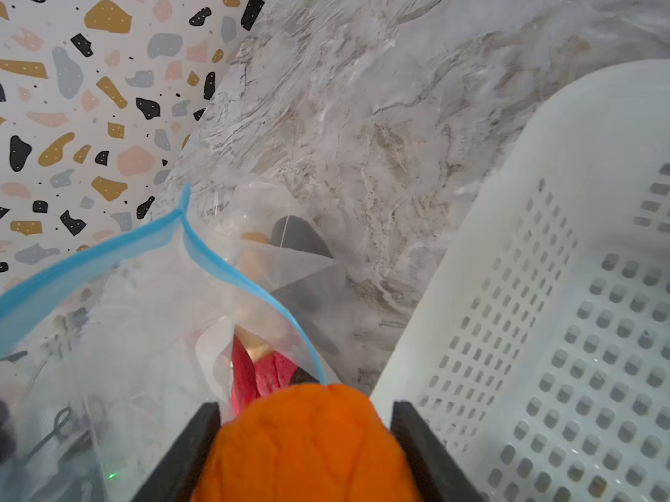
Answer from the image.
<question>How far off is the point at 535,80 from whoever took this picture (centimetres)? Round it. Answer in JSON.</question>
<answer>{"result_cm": 27}</answer>
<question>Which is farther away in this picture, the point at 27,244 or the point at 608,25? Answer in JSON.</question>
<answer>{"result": "point at 27,244"}</answer>
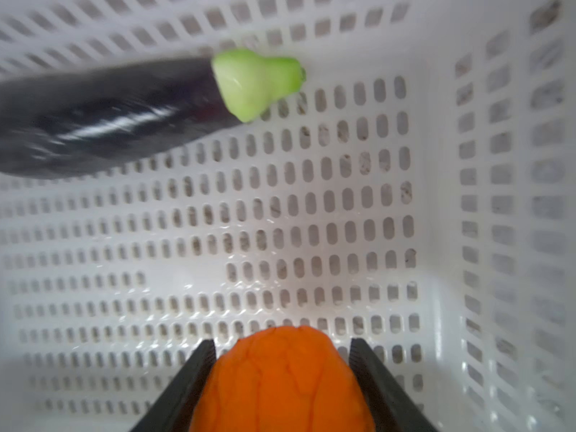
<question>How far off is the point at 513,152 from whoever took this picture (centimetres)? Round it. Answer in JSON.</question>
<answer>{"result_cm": 8}</answer>
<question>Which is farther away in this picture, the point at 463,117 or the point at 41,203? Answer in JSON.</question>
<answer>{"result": "point at 41,203"}</answer>
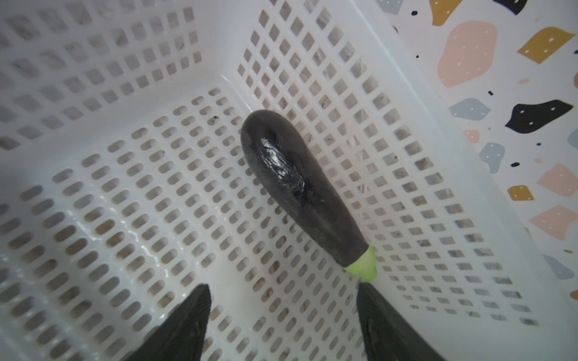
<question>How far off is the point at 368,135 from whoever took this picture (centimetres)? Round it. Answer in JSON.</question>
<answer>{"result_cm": 13}</answer>
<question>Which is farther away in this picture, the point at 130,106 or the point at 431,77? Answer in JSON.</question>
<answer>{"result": "point at 431,77"}</answer>
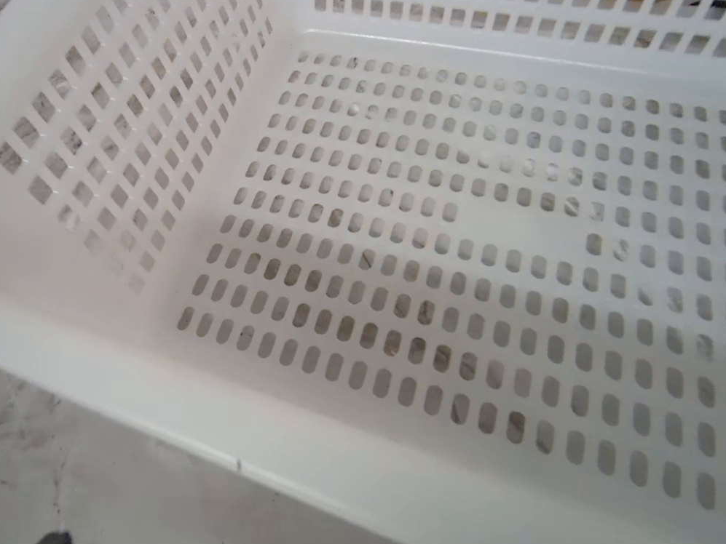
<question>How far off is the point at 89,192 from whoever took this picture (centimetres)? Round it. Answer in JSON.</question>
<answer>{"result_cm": 16}</answer>
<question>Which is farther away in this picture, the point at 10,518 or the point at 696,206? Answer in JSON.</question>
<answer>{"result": "point at 696,206"}</answer>
